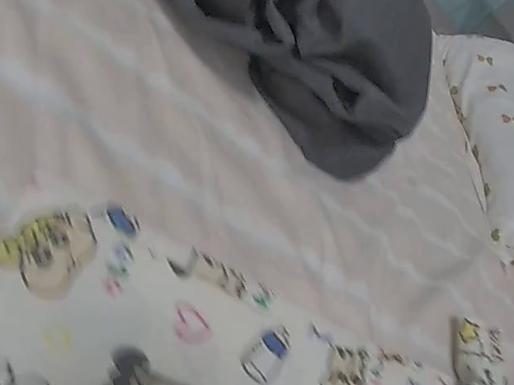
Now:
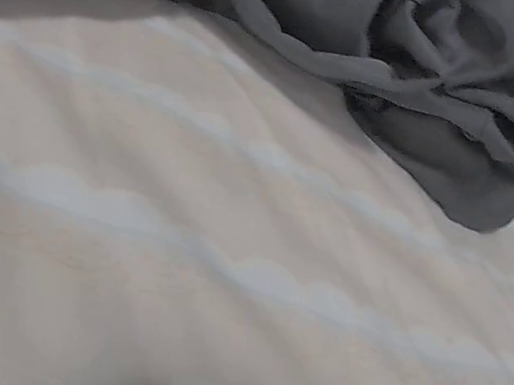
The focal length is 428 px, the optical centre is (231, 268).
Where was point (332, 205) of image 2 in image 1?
[194, 120]
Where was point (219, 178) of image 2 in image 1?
[113, 85]
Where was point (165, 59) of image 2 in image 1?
[107, 10]
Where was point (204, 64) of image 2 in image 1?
[135, 17]
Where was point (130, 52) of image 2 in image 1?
[84, 2]
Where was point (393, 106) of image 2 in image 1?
[274, 70]
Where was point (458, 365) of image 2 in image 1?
[254, 236]
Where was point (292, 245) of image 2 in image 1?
[149, 132]
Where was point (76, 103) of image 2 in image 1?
[37, 27]
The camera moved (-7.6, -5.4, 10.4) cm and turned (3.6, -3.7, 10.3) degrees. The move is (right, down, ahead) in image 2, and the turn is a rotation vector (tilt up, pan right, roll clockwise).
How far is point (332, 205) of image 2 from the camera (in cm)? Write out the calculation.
In image 1: (194, 120)
Lens distortion: too large to triangulate
Depth by eye ≈ 21.1 cm
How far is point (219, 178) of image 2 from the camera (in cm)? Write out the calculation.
In image 1: (113, 85)
Lens distortion: too large to triangulate
Depth by eye ≈ 18.0 cm
